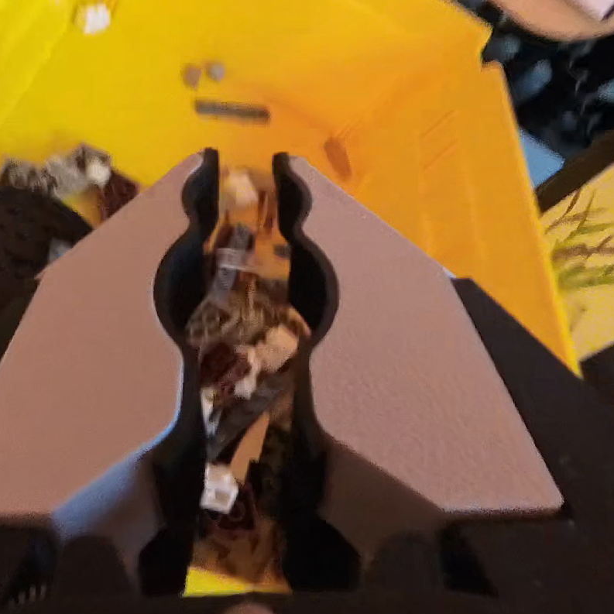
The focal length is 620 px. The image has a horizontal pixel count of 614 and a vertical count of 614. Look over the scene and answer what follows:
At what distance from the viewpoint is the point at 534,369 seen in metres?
0.08

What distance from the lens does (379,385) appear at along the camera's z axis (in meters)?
0.08

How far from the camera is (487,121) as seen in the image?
0.954 ft

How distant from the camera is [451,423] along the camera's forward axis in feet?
0.25

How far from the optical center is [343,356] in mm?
84

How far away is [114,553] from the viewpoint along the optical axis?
2.47 inches

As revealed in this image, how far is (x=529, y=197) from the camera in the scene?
253 millimetres

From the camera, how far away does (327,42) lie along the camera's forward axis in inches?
13.16

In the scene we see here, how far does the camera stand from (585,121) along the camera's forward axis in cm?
188.3
